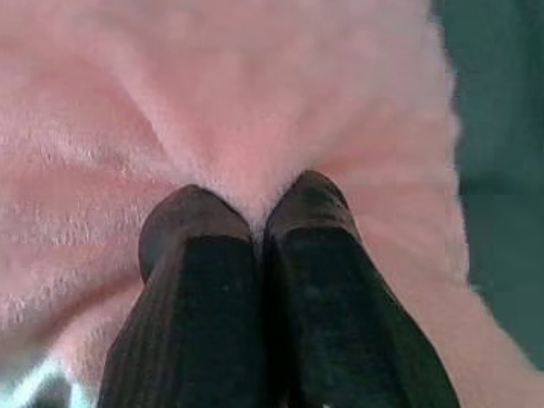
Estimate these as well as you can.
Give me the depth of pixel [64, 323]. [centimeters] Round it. 10 centimeters
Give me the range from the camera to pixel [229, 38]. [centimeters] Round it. 14 centimeters
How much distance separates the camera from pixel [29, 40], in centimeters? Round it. 12 centimeters
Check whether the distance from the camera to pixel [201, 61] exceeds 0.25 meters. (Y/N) N
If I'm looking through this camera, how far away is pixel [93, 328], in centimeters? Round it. 9 centimeters
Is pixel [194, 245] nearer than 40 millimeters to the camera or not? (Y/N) N
